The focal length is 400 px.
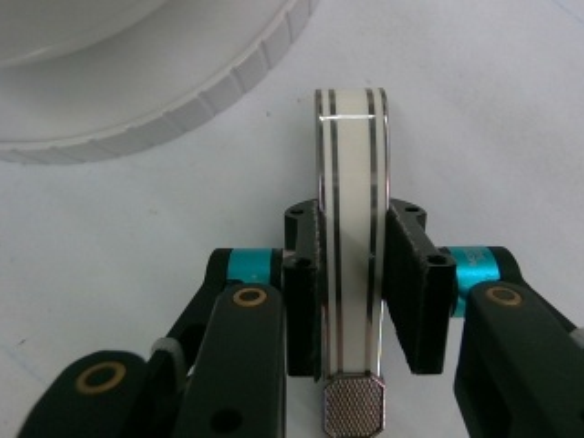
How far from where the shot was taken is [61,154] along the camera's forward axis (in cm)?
10.9

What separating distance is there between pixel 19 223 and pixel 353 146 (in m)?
0.097

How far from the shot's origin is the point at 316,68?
114 millimetres

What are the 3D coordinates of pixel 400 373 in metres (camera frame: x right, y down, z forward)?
(0.030, 0.043, 0.108)

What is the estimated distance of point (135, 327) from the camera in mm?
113

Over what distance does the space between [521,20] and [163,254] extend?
12.4 centimetres

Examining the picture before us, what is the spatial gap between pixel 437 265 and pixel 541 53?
8.8 cm

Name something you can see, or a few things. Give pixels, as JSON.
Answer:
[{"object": "cream band", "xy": [349, 156]}]

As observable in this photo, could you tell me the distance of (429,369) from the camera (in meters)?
0.072

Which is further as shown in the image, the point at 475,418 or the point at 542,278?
the point at 542,278

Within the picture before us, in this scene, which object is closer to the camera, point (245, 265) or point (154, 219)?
point (245, 265)

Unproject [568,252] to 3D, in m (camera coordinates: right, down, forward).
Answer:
(0.079, 0.010, 0.108)

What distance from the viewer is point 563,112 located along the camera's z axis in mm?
111

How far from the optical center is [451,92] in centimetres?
11.2

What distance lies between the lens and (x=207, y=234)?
113 millimetres

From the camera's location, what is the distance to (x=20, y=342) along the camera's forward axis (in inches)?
4.48

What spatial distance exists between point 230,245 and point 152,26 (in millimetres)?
61
